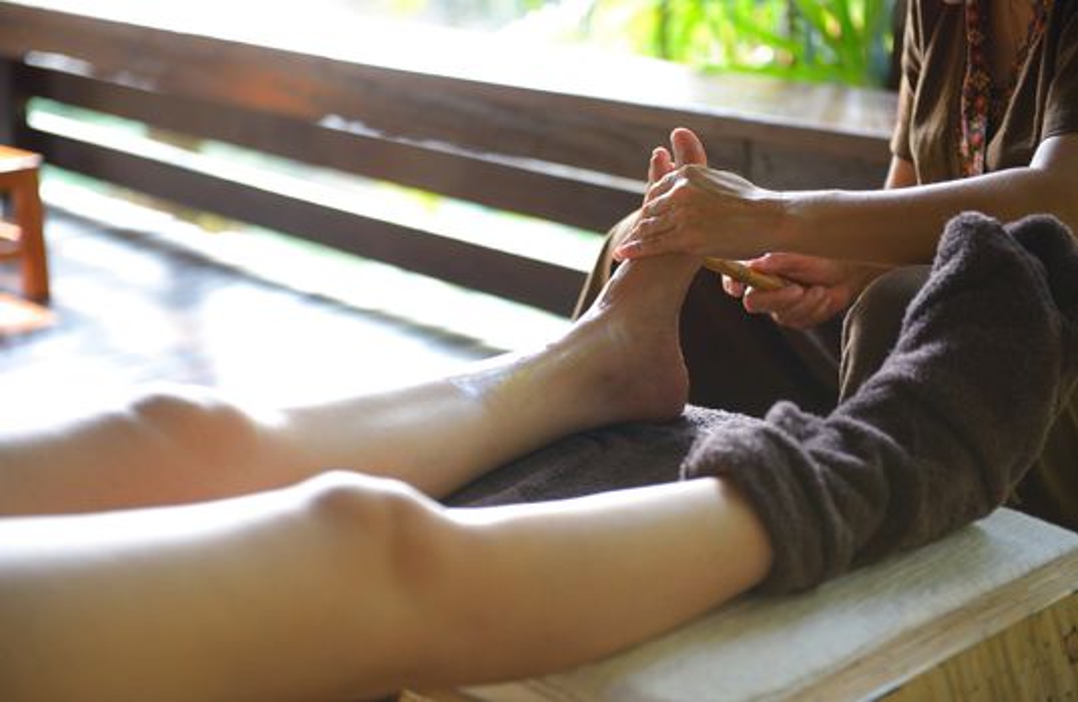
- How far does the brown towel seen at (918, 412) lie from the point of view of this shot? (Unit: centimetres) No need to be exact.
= 219
